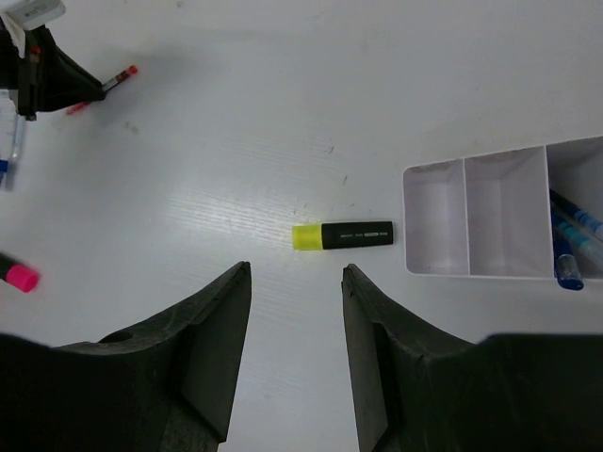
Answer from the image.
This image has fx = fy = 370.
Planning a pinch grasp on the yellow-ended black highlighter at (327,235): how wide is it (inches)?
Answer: 1.0 inches
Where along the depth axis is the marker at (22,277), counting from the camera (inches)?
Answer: 18.6 inches
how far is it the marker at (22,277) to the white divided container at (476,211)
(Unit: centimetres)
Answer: 55.3 centimetres
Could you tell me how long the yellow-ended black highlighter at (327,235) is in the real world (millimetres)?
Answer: 104 millimetres
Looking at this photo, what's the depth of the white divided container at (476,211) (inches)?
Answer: 14.4 inches
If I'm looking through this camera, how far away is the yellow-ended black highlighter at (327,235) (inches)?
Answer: 15.2 inches
